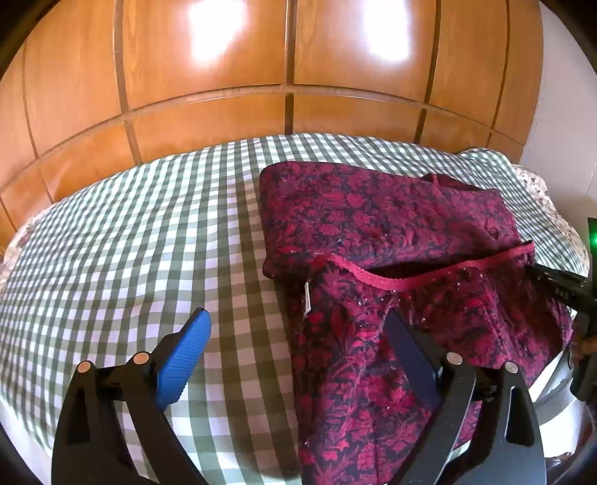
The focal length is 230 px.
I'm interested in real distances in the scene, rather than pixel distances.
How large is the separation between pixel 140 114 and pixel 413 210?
0.569 metres

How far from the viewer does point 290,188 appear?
9.91 inches

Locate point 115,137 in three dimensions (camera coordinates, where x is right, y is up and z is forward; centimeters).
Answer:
(-43.9, 27.0, 37.3)

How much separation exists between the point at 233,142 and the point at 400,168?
0.377 m

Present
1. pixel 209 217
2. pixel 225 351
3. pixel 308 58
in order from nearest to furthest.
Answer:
pixel 225 351 → pixel 209 217 → pixel 308 58

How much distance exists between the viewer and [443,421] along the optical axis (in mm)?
40

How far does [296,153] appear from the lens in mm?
432

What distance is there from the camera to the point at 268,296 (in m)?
0.220

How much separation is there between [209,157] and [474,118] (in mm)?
869

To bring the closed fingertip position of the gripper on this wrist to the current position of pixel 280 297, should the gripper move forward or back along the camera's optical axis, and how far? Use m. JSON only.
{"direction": "forward", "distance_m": 0.089}

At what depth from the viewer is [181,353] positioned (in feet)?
0.256

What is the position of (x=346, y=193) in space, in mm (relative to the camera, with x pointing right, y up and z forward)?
(52, 63, 246)

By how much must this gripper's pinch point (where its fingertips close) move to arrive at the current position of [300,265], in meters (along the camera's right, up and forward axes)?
(0.001, 0.022, 0.061)

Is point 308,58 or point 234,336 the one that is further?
point 308,58

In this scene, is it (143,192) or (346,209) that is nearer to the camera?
(346,209)

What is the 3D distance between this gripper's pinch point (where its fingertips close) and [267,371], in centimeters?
7.5

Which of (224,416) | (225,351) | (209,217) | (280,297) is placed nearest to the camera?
(224,416)

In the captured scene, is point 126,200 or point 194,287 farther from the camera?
point 126,200

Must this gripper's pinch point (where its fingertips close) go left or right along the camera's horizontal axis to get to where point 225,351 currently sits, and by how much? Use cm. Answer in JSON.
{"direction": "left", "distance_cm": 6.1}

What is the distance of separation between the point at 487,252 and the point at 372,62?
499 millimetres

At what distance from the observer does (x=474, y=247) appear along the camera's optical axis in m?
0.208

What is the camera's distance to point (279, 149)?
442 mm

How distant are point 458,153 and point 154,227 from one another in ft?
3.016

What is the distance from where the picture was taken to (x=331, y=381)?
104 millimetres

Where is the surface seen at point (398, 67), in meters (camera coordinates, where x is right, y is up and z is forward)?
(0.255, 0.469, 0.415)

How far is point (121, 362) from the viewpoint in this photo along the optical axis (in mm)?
150

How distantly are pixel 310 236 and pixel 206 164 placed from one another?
1.065 ft
